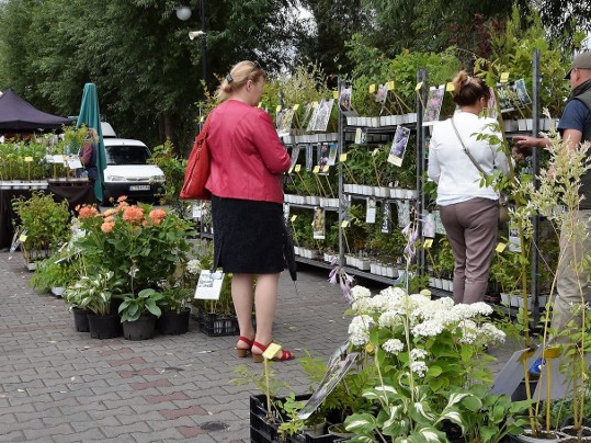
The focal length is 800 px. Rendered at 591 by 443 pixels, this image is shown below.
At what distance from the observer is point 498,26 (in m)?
10.5

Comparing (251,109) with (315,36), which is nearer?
(251,109)

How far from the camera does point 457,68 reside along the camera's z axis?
682cm

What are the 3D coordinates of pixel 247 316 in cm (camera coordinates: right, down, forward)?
(-34, 68, 579)

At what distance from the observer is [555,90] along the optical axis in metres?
6.06

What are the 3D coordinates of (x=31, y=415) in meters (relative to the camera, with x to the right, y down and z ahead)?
(-1.53, 1.12, 4.73)

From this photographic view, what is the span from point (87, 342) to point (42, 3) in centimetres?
3404

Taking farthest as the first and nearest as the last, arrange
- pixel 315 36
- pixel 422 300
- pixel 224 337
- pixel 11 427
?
pixel 315 36, pixel 224 337, pixel 11 427, pixel 422 300

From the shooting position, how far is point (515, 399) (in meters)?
3.95

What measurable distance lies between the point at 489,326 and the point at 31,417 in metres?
2.72

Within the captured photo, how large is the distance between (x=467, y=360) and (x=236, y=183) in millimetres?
2498

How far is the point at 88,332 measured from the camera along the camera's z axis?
6944 mm

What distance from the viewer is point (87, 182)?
42.5ft

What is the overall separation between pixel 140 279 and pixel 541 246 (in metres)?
3.30

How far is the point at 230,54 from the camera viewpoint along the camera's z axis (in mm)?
24850

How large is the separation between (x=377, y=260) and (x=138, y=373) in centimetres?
344

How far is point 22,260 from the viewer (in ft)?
39.3

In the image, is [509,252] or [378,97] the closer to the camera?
[509,252]

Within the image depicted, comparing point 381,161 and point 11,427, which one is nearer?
point 11,427

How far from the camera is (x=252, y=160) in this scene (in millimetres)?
5483

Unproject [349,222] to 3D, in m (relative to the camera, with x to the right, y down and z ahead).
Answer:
(0.58, 0.01, 8.64)

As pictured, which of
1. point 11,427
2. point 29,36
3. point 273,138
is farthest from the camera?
point 29,36

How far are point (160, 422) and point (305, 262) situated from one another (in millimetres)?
5390
